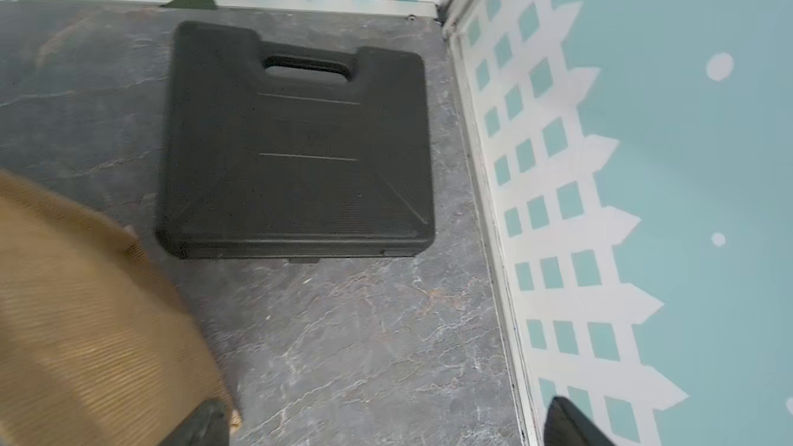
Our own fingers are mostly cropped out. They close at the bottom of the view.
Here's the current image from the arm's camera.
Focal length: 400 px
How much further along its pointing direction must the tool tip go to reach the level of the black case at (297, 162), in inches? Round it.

10in

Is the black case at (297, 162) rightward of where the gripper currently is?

no

